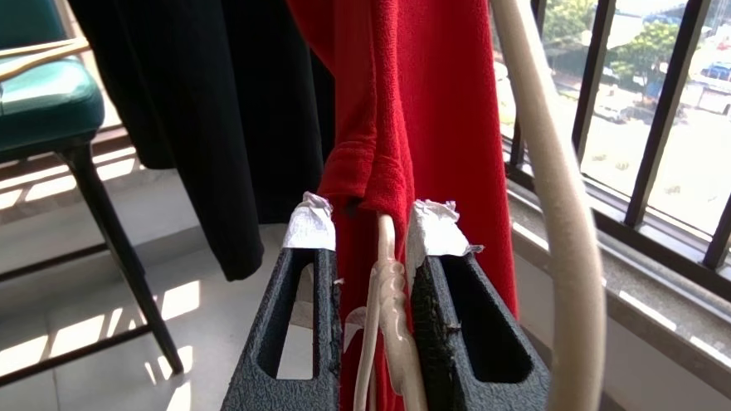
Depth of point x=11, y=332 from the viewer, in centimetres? 114.3 cm from the camera.
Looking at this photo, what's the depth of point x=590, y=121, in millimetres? Estimated at 909 mm.
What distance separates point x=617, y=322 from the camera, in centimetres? Approximately 82.7 cm.
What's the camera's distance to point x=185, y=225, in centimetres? 131.4 cm from the camera.
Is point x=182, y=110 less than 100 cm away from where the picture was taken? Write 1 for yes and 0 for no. 1
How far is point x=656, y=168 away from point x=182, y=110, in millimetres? Around 695 mm.
